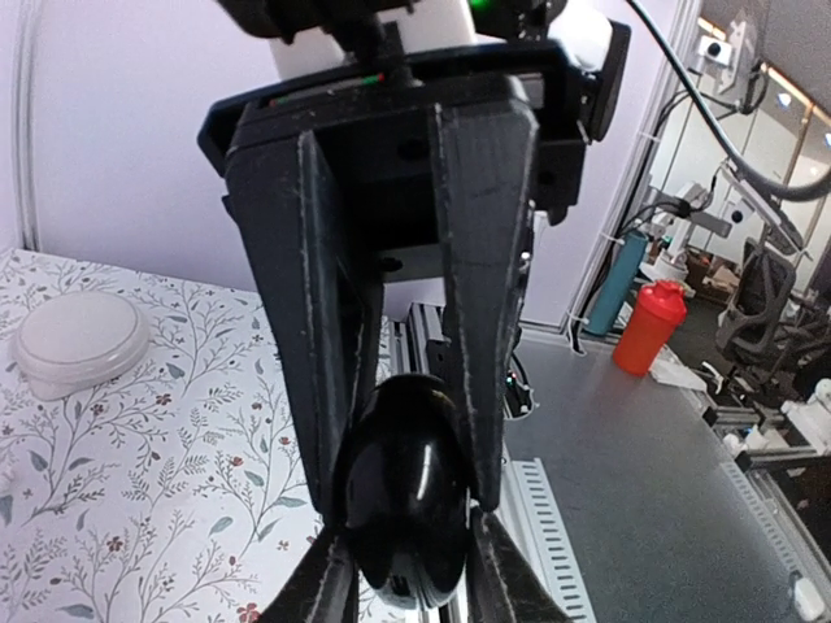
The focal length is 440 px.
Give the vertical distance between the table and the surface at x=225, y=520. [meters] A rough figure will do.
It's 0.00m up.
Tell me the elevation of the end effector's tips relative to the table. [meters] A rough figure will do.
The tips are 0.25m up.
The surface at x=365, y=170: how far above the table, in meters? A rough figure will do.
It's 0.32m up.
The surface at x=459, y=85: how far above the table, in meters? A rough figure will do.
Its height is 0.34m.
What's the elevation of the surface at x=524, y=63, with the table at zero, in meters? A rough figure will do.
Its height is 0.35m.
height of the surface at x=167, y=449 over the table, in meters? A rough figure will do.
It's 0.00m up.
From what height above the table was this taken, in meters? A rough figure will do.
It's 0.34m up.
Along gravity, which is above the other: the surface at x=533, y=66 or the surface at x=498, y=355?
The surface at x=533, y=66 is higher.
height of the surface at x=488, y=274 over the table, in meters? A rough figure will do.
Its height is 0.31m.
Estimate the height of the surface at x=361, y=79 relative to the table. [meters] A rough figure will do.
Its height is 0.34m.
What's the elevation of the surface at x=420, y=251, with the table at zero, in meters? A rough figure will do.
It's 0.29m up.
